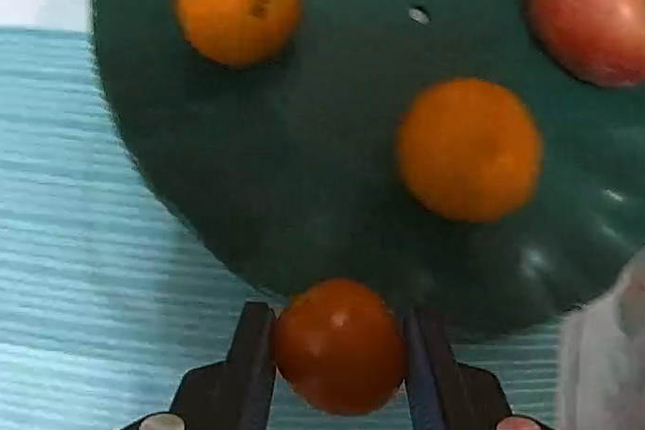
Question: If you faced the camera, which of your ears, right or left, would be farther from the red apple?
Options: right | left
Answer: right

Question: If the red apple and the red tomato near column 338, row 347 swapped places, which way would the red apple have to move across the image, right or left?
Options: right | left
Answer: left

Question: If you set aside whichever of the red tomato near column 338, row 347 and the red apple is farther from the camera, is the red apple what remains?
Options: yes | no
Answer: no

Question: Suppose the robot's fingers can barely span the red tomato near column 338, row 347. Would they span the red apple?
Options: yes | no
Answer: no

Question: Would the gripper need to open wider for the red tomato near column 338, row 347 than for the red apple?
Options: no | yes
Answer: no

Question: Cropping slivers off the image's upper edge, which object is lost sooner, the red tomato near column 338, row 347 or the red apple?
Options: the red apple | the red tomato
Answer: the red apple

